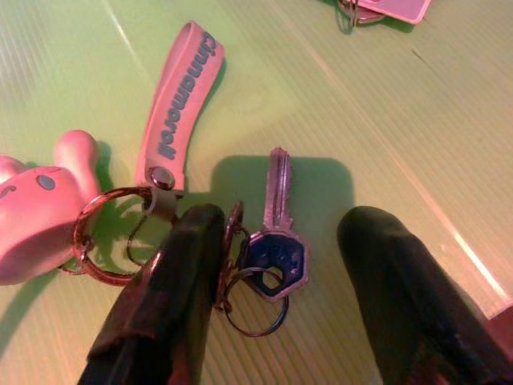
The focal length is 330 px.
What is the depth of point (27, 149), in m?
0.125
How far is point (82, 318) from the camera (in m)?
0.100
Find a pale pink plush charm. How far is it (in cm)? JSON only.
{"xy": [39, 205], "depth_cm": 9.5}
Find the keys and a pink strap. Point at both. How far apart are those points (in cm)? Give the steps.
Keys: pixel (276, 241), depth ≈ 10.2 cm
Pink strap: pixel (175, 104), depth ≈ 11.9 cm
Difference across the image ≈ 6.0 cm
Depth difference = 11.9 − 10.2 = 1.7 cm
Straight-line distance = √(difference across the image² + depth difference²) = √(6.0² + 1.7²) = 6.2 cm
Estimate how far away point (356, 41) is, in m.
0.140
